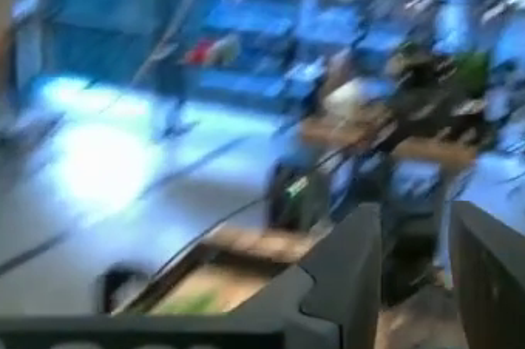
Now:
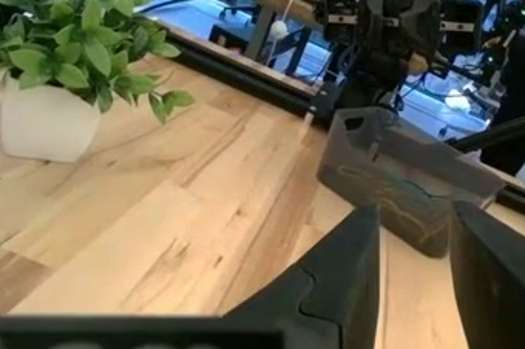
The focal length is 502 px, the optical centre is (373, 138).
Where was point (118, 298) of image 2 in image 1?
out of view
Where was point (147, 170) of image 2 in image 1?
out of view
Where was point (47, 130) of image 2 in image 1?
out of view
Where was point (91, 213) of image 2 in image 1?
out of view
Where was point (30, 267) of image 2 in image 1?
out of view
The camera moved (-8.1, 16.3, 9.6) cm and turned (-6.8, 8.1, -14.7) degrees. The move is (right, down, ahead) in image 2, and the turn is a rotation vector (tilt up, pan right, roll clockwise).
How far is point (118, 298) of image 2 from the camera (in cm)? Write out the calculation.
Same point in image 1: out of view, so can't triangulate
Depth by eye ≈ 31.0 cm
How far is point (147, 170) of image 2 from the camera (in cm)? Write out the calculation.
Same point in image 1: out of view, so can't triangulate
Depth by eye ≈ 45.3 cm
